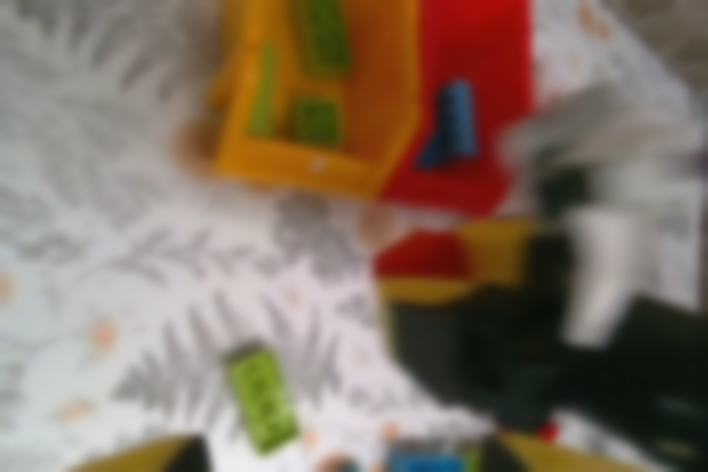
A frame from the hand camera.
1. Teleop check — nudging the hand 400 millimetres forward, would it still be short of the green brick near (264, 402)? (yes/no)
no
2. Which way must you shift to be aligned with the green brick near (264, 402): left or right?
left
